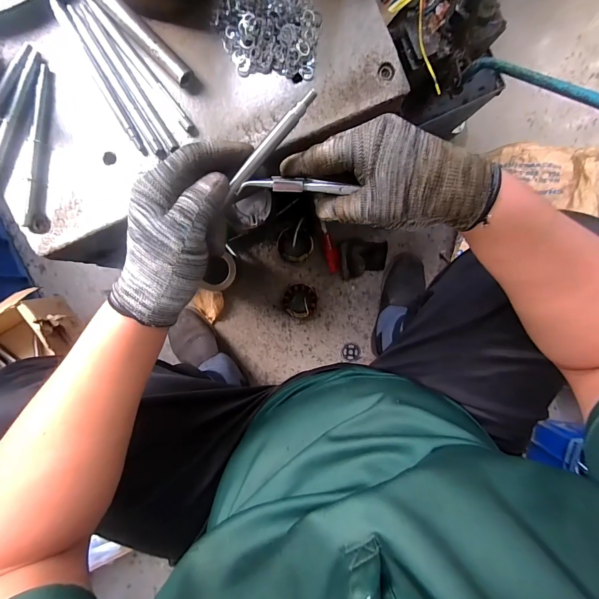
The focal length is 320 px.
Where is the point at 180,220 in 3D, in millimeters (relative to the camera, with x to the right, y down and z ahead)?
(-87, -57, 236)

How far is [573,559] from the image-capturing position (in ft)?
0.603

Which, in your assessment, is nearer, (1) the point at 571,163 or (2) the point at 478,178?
(2) the point at 478,178

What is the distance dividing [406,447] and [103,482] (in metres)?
0.279

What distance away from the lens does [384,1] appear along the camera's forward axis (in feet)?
1.439

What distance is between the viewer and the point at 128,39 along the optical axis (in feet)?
1.087

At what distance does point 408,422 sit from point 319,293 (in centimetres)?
51.0

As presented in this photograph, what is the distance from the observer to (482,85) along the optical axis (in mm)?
579

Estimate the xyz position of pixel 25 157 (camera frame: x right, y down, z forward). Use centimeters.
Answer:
(-28.4, -14.7, 33.6)

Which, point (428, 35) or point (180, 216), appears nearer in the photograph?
point (180, 216)

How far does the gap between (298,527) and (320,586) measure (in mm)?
43

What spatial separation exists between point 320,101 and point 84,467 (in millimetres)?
427

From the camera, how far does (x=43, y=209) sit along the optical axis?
0.344 meters

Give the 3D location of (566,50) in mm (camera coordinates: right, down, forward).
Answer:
(709, -663, 863)

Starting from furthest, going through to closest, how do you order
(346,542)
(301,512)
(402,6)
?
(402,6)
(301,512)
(346,542)

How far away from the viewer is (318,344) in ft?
2.728

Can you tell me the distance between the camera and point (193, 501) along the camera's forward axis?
1.285 feet

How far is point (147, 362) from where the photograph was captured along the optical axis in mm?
293

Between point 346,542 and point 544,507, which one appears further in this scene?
point 346,542

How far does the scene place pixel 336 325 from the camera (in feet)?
2.728

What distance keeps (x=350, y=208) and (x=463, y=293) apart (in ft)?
0.775

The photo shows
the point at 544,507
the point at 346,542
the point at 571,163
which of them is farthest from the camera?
the point at 571,163

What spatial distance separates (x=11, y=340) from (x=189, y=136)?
57.3cm
